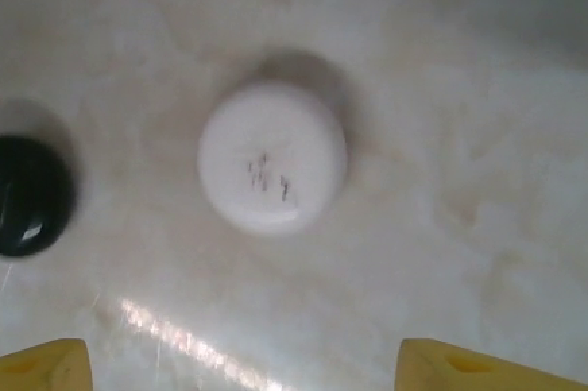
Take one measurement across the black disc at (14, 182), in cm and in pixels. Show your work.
True span ~ 4.6 cm
Edges: (14, 136), (14, 256)
Span in pixels = 256 - 136 = 120 px
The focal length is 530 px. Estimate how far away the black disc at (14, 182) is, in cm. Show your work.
Depth = focal length * true span / span in pixels = 530 * 4.6 / 120 = 20.3 cm
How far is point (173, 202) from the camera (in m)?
0.20
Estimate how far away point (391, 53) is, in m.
0.17
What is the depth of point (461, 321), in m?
0.17
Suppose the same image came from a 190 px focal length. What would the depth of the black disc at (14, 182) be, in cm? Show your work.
Depth = focal length * true span / span in pixels = 190 * 4.6 / 120 = 7.3 cm
